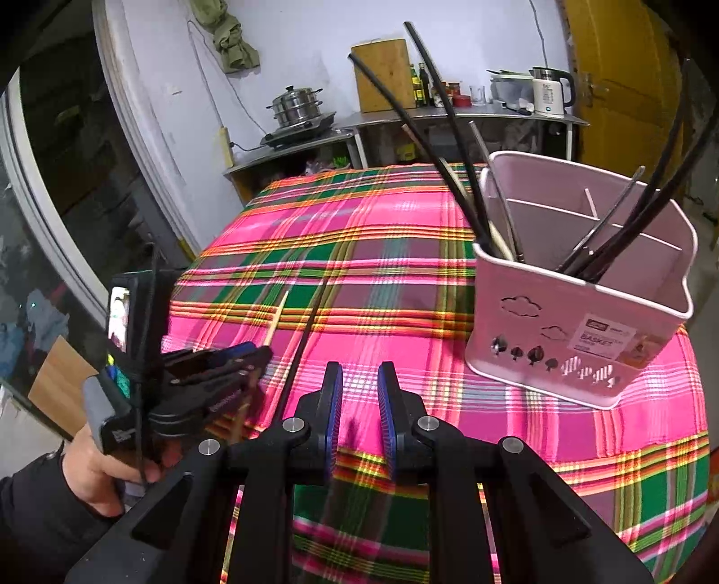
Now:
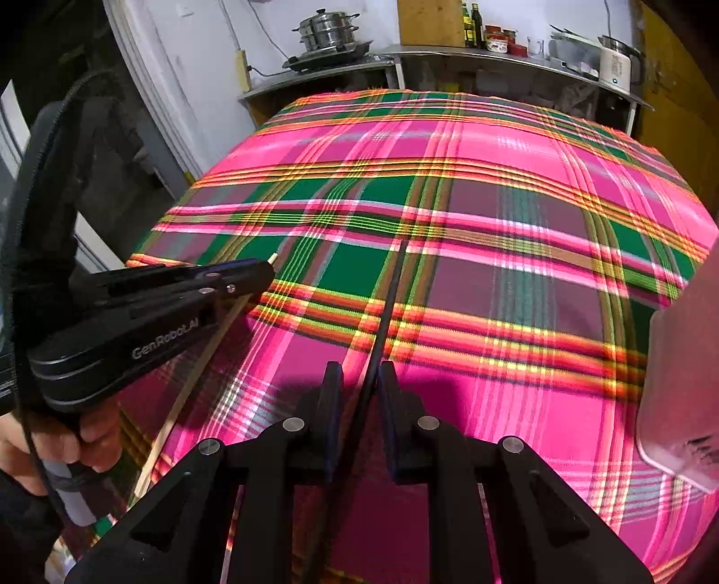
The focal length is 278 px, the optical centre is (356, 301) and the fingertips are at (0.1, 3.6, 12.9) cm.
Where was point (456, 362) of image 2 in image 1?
[343, 330]
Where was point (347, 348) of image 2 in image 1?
[294, 331]
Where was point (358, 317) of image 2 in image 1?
[300, 317]
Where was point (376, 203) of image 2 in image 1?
[314, 261]
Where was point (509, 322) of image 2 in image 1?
[373, 308]
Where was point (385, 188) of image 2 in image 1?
[319, 252]
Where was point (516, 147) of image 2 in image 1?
[407, 208]
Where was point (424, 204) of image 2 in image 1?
[339, 258]
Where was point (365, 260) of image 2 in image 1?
[305, 292]
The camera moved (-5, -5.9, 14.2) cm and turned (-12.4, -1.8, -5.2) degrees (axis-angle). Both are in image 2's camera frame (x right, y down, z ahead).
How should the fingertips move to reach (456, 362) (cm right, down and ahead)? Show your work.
Match in image 1: (343, 330)
Lens distortion: small
Corrected for the turn = (343, 330) rotated by (12.4, 1.8, 5.2) degrees = (352, 269)
Disparity in x = 352 - 456 = -104 px
Pixels from centre = 352 - 356 = -4 px
Depth = (focal length · move right - pixels from centre · move ahead) / disparity = (278 · (-5) - (-4) · 14.2) / (-104) = (-1390 - (-56.8)) / (-104) = -1333.2 / (-104) = 12.8 cm
Right of the camera ≈ 4.9 cm
Down from the camera ≈ 3.0 cm
From the fingertips = (right, down, depth) - fingertips = (4.9, 3.0, 12.8) - (0.1, 3.6, 12.9) = (4.8, -0.6, -0.1) cm
If I closed now, would that point be between the fingertips? maybe
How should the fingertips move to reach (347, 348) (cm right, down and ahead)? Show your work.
Match in image 1: (294, 331)
Lens distortion: small
Corrected for the turn = (294, 331) rotated by (12.4, 1.8, 5.2) degrees = (303, 265)
Disparity in y = 265 - 348 = -83 px
Pixels from centre = 265 - 301 = -36 px
Depth = (focal length · move down - pixels from centre · move ahead) / disparity = (278 · (-5.9) - (-36) · 14.2) / (-83) = (-1640.2 - (-511.2)) / (-83) = -1129 / (-83) = 13.6 cm
Right of the camera = (x - centre x) · depth / focal length = (347 - 356) · 13.6 / 278 = -0.4 cm
Down from the camera = (y - centre y) · depth / focal length = (348 - 301) · 13.6 / 278 = 2.3 cm
From the fingertips = (right, down, depth) - fingertips = (-0.4, 2.3, 13.6) - (0.1, 3.6, 12.9) = (-0.5, -1.3, 0.7) cm
If I closed now, would that point be between the fingertips? maybe
